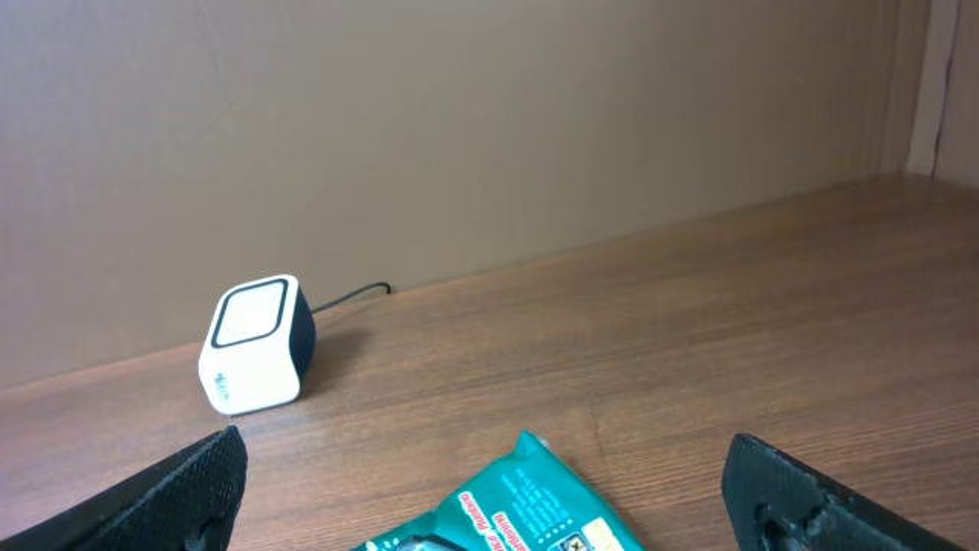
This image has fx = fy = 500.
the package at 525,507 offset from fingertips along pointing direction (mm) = 120
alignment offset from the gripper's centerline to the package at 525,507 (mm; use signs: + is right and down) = +21, +156
